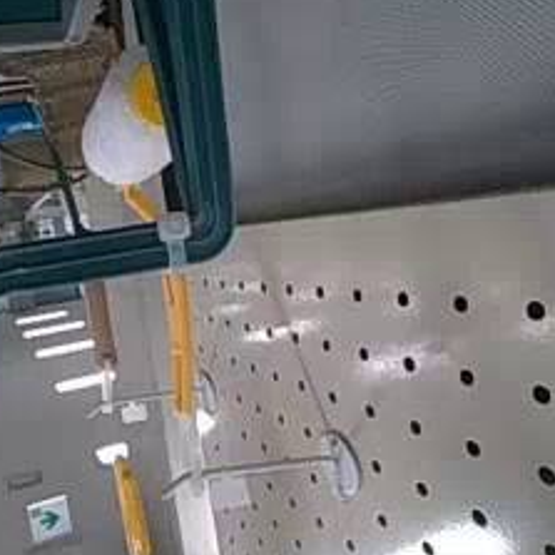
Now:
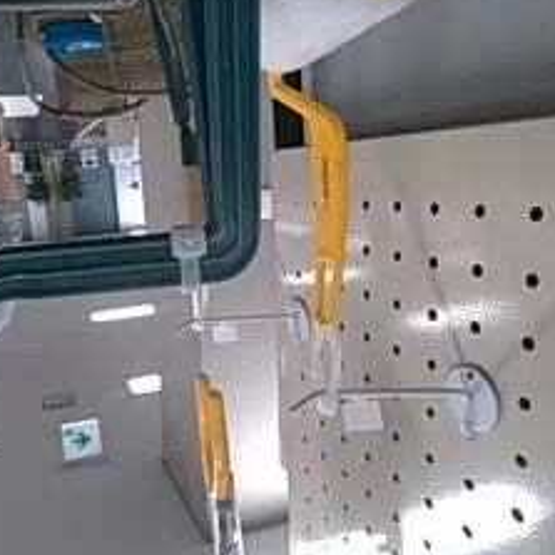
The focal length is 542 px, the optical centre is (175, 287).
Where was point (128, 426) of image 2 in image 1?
[97, 501]
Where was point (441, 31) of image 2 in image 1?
[285, 131]
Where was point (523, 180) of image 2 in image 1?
[352, 266]
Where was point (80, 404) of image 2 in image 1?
[47, 481]
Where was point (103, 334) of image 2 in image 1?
[64, 404]
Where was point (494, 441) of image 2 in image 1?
[361, 504]
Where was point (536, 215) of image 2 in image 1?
[357, 296]
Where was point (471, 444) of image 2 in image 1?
[345, 507]
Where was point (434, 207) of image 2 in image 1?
[288, 289]
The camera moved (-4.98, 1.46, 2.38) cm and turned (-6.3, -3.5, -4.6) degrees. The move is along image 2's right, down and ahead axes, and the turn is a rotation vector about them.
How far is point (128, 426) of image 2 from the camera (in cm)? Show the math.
Same point in image 1: (97, 501)
Lens distortion: small
Corrected for the turn = (97, 501) rotated by (6.3, 3.5, 4.6) degrees = (119, 428)
Shift in x = 119 − 128 = -9 px, too small to triangulate
Depth by eye ≈ 346.8 cm
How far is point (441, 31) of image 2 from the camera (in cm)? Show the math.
Same point in image 1: (285, 131)
Lens distortion: small
Corrected for the turn = (285, 131) rotated by (6.3, 3.5, 4.6) degrees = (340, 72)
Shift in x = 340 − 441 = -101 px
Pixels from centre = 340 − 175 = 165 px
Depth = (focal length × move right − pixels from centre × move ahead) / shift = (542 × (-4.98) − 165 × 2.38) / (-101) = (-2699.16 − 392.7) / (-101) = -3091.86 / (-101) = 30.6 cm
